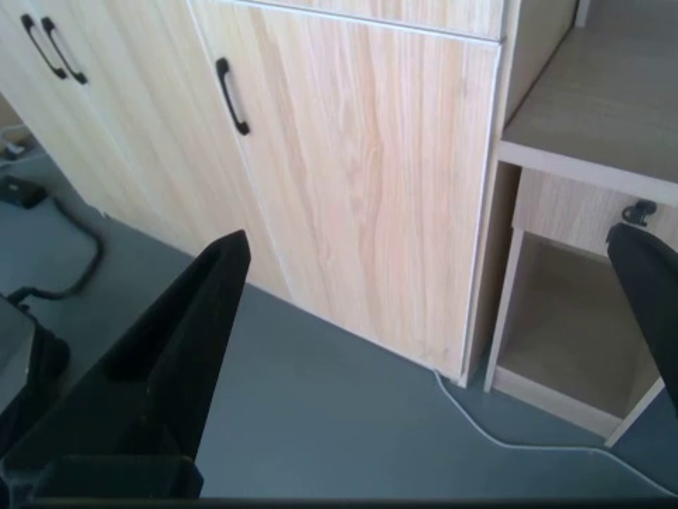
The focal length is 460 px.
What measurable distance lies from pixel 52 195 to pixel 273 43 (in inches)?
50.35

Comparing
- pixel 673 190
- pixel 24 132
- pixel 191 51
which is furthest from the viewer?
pixel 24 132

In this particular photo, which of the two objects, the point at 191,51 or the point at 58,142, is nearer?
the point at 191,51

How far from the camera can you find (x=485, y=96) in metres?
0.510

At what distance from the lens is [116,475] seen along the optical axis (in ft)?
0.225

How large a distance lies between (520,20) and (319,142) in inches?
13.13

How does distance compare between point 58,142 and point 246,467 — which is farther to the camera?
point 58,142

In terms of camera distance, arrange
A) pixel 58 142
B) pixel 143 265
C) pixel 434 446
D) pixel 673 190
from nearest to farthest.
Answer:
pixel 673 190, pixel 434 446, pixel 58 142, pixel 143 265

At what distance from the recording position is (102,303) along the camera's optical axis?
1307 millimetres

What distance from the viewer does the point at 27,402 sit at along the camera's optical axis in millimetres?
978

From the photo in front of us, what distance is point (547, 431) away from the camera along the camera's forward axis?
0.973m

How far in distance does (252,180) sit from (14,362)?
0.603 metres

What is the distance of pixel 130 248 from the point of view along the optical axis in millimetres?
1410

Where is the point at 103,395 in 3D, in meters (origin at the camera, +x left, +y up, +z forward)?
(0.039, -0.024, 0.082)

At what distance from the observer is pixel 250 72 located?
68.3 centimetres

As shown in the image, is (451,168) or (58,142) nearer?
(451,168)

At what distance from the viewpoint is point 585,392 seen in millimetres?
895

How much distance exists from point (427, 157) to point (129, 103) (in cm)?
61.4

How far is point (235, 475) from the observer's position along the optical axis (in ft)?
3.272

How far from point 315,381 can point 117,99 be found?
0.716m

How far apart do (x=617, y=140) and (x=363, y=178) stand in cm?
34.6

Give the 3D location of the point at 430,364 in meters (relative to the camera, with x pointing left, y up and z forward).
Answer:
(-0.207, -0.244, 1.006)

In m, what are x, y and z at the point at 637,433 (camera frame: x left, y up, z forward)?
(-0.652, -0.390, 0.939)
